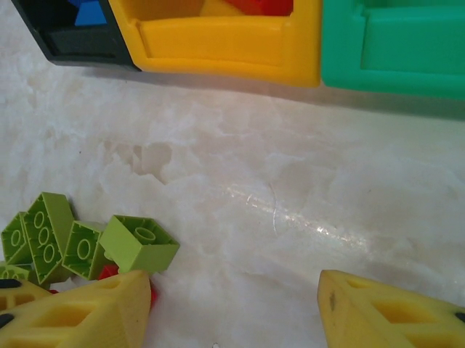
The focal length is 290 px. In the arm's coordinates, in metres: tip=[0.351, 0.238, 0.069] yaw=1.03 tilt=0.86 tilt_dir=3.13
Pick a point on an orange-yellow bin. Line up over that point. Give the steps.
Orange-yellow bin: pixel (196, 36)
Going straight down, the gripper lands at: (291, 273)
Offset right in the image ≈ -0.027 m
Offset up in the image ≈ 0.117 m
Image right, in the arm's axes = (cos(yaw), sin(yaw)) = (cos(1.03), sin(1.03)) = (0.515, 0.857)
Image up, in the arm's axes = (-sin(yaw), cos(yaw)) = (-0.857, 0.515)
Move = offset right × image right + offset up × image up = -0.027 × (0.515, 0.857) + 0.117 × (-0.857, 0.515) = (-0.114, 0.037) m
Goal = tip + move = (0.351, 0.238) + (-0.114, 0.037) = (0.237, 0.275) m
Length of the move = √((-0.114)² + 0.037²) = 0.120 m
Lined up to begin with (within 0.02 m)? 0.120 ≥ 0.02, so no
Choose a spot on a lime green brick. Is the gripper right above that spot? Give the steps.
Lime green brick: pixel (136, 243)
Going straight down, the gripper lands at: (291, 273)
Offset right in the image ≈ -0.075 m
Offset up in the image ≈ 0.016 m
Image right, in the arm's axes = (cos(yaw), sin(yaw)) = (cos(1.03), sin(1.03)) = (0.515, 0.857)
Image up, in the arm's axes = (-sin(yaw), cos(yaw)) = (-0.857, 0.515)
Move = offset right × image right + offset up × image up = -0.075 × (0.515, 0.857) + 0.016 × (-0.857, 0.515) = (-0.052, -0.056) m
Goal = tip + move = (0.351, 0.238) + (-0.052, -0.056) = (0.299, 0.182) m
Length of the move = √((-0.052)² + (-0.056)²) = 0.076 m
Lined up (within 0.02 m)? 0.076 ≥ 0.02, so no
